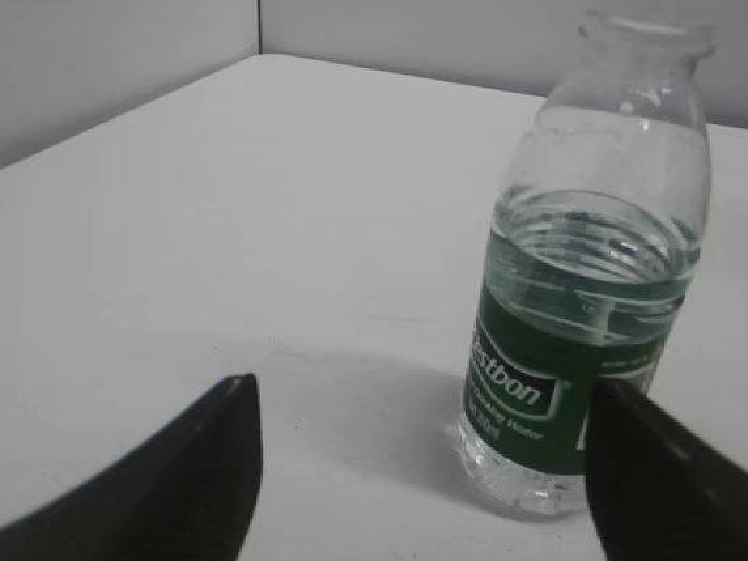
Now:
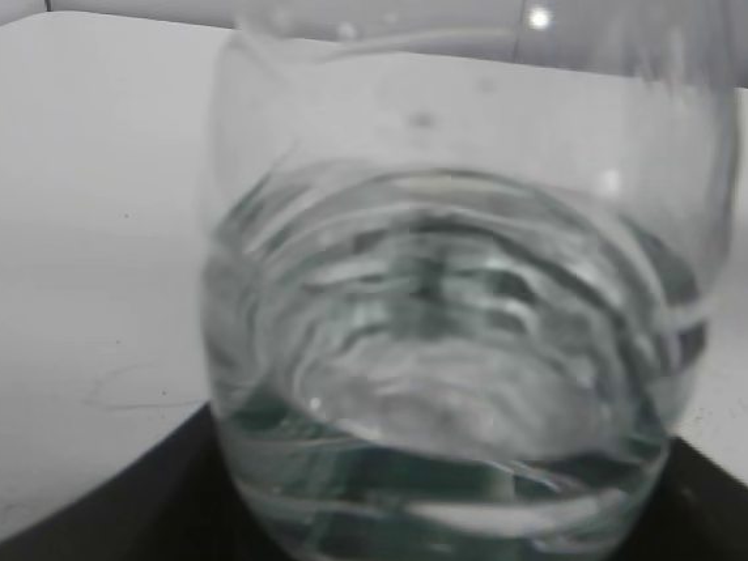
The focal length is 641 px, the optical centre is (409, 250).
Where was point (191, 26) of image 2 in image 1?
[368, 70]
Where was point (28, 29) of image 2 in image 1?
[250, 68]
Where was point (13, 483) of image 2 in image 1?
[324, 347]
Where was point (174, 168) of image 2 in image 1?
[376, 180]
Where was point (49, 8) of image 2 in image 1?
[261, 51]
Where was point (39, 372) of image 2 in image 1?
[323, 295]
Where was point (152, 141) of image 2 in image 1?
[357, 160]
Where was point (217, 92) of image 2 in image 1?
[396, 125]
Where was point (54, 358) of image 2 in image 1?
[329, 289]
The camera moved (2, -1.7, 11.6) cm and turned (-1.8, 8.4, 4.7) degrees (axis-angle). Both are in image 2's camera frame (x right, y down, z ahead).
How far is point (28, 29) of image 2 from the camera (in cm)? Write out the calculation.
In image 1: (250, 68)
Lens distortion: small
Corrected for the turn = (250, 68) rotated by (1.8, -8.4, -4.7) degrees = (127, 55)
Parallax in x = 127 - 28 = 99 px
Pixels from centre = 127 - 409 = -282 px
Depth = (focal length × move right - pixels from centre × move ahead) / parallax = (641 × 2 - (-282) × 11.6) / 99 = (1282 - (-3271.2)) / 99 = 4553.2 / 99 = 46.0 cm
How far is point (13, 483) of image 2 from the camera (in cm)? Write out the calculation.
In image 1: (324, 347)
Lens distortion: small
Corrected for the turn = (324, 347) rotated by (1.8, -8.4, -4.7) degrees = (234, 340)
Parallax in x = 234 - 13 = 221 px
Pixels from centre = 234 - 409 = -175 px
Depth = (focal length × move right - pixels from centre × move ahead) / parallax = (641 × 2 - (-175) × 11.6) / 221 = (1282 - (-2030)) / 221 = 3312 / 221 = 15.0 cm
